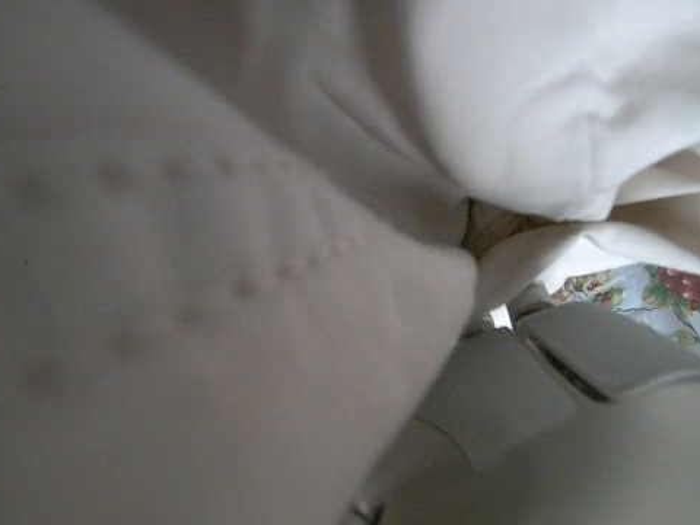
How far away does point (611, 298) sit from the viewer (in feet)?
1.559

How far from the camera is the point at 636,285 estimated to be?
448 millimetres

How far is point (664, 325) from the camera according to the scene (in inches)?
16.53

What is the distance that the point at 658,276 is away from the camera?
0.423 m

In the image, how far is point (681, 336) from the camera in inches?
15.83

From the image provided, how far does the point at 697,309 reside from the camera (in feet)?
1.261
